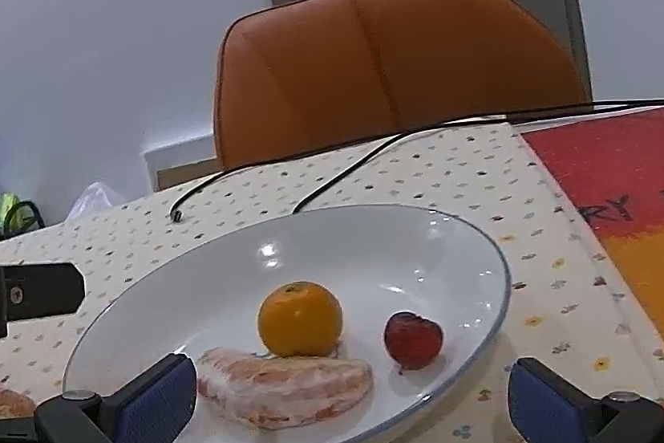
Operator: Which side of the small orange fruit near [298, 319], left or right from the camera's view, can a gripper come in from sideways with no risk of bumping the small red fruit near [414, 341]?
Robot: Left
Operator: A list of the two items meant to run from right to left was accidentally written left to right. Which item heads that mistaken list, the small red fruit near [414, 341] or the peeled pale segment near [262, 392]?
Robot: The peeled pale segment
